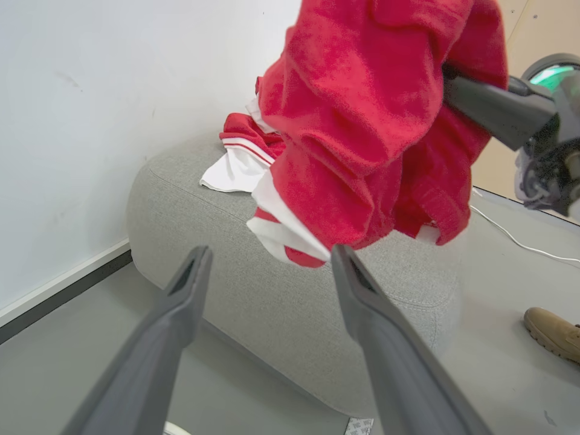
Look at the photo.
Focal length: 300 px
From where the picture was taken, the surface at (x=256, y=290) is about 41.3 cm away.
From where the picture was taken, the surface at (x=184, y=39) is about 60.7 cm away.
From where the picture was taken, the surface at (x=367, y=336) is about 7.6 cm away.
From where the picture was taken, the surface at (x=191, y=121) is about 72.2 cm away.
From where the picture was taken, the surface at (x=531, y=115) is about 16.9 cm away.
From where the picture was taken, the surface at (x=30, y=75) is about 39.1 cm away.
